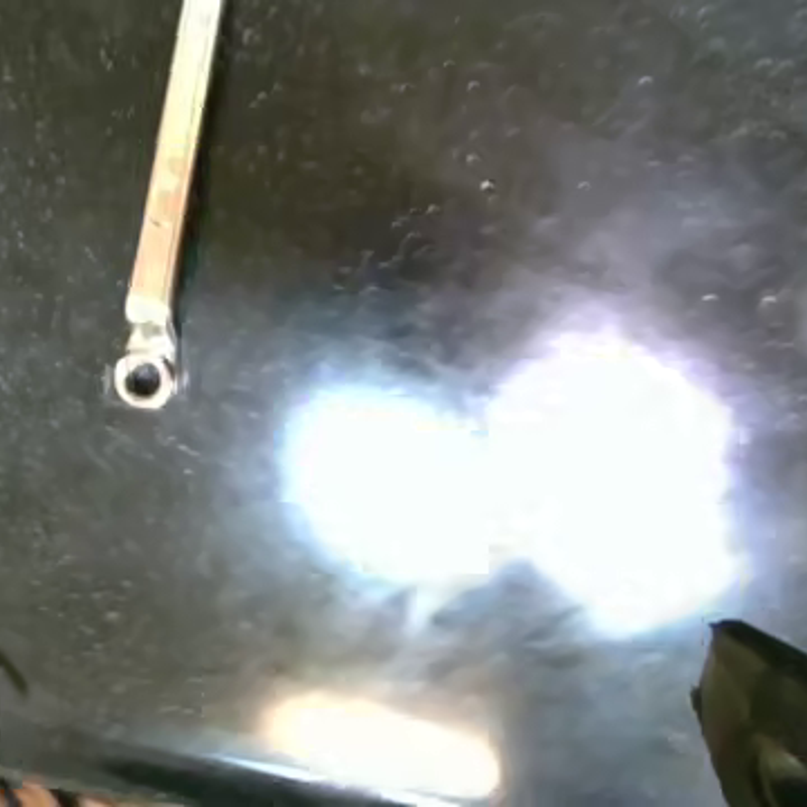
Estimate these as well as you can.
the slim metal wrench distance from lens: 23.3 cm
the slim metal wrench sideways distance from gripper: left 6.7 cm
